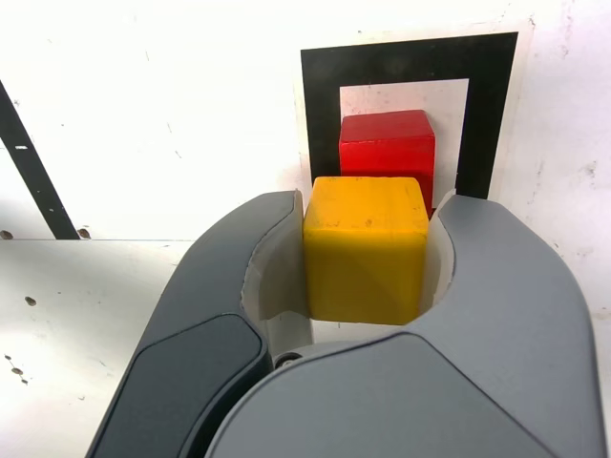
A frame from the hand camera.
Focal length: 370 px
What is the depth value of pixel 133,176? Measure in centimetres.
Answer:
22.9 cm
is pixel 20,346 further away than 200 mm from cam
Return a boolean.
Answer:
true
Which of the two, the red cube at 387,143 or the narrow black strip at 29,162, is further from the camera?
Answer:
the narrow black strip
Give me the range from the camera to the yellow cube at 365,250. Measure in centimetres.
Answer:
11.3 cm
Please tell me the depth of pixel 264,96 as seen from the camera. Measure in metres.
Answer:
0.192 m
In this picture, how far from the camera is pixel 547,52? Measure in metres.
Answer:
0.165 m
